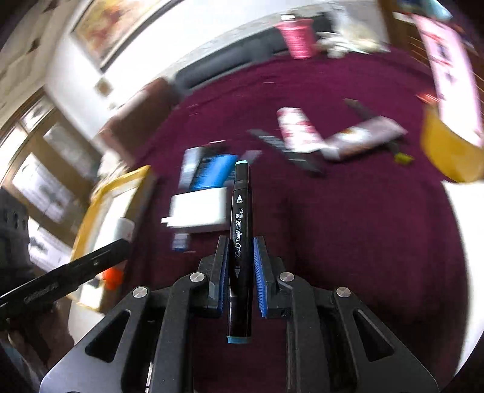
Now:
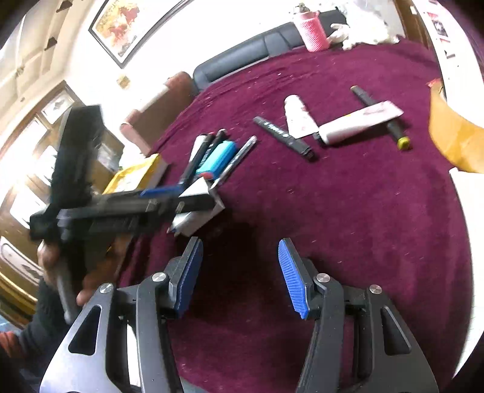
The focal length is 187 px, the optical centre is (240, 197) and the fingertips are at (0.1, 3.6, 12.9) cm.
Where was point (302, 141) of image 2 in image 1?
[304, 156]
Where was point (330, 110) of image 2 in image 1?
[326, 123]
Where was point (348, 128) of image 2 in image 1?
[351, 146]
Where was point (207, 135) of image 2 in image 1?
[199, 148]
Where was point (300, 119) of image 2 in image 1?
[298, 133]
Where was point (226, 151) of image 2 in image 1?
[225, 167]
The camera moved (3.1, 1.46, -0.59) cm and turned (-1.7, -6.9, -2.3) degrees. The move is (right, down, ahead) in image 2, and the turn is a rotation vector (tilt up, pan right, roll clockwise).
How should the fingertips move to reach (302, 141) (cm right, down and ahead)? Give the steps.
Match in image 1: (304, 156)
Lens distortion: small
Corrected for the turn = (304, 156) rotated by (1.7, 6.9, 2.3) degrees = (333, 151)
Shift in x = 333 - 302 = 31 px
Pixels from centre = 333 - 240 = 93 px
Depth = (focal length * move right - pixels from centre * move ahead) / shift = (187 * 3.1 - 93 * (-0.59)) / 31 = (579.7 - (-54.87)) / 31 = 634.57 / 31 = 20.5 cm
Right of the camera ~ 7.4 cm
Down from the camera ~ -6.6 cm
From the fingertips = (right, down, depth) - fingertips = (7.4, -6.6, 20.5) - (0.1, 3.6, 12.9) = (7.3, -10.2, 7.6) cm
If I closed now, would that point be between the fingertips? no
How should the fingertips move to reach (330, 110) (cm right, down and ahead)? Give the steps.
Match in image 1: (326, 123)
Lens distortion: significant, but it mostly cancels in the depth
Corrected for the turn = (326, 123) rotated by (1.7, 6.9, 2.3) degrees = (360, 115)
Shift in x = 360 - 330 = 30 px
Pixels from centre = 360 - 240 = 120 px
Depth = (focal length * move right - pixels from centre * move ahead) / shift = (187 * 3.1 - 120 * (-0.59)) / 30 = (579.7 - (-70.8)) / 30 = 650.5 / 30 = 21.7 cm
Right of the camera ~ 12.5 cm
Down from the camera ~ -12.1 cm
From the fingertips = (right, down, depth) - fingertips = (12.5, -12.1, 21.7) - (0.1, 3.6, 12.9) = (12.4, -15.7, 8.8) cm
If I closed now, would that point be between the fingertips? no
